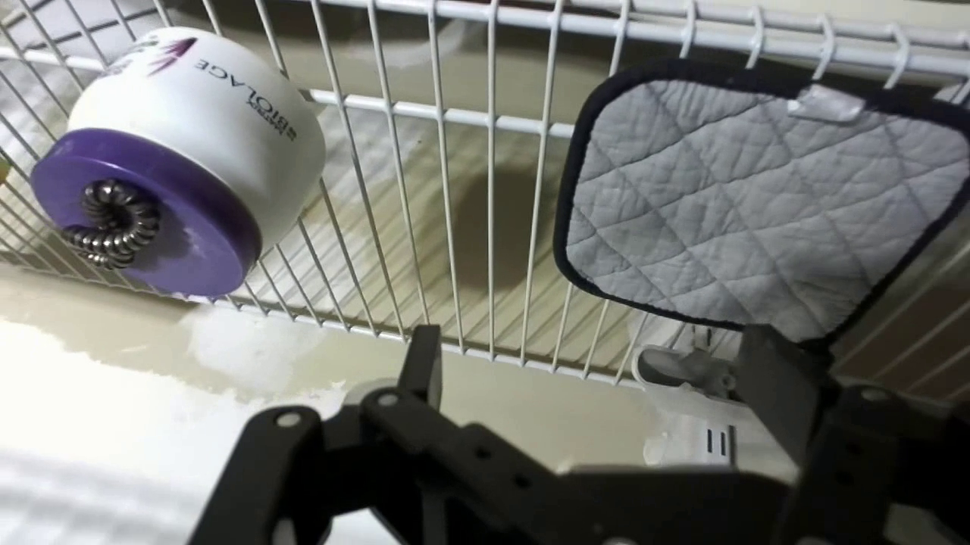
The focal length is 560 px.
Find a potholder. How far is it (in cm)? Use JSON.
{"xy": [758, 205], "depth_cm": 25.4}
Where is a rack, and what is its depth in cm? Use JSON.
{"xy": [492, 151], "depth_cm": 27.0}
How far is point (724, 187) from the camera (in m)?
0.25
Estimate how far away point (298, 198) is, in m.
0.27
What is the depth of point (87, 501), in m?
0.43
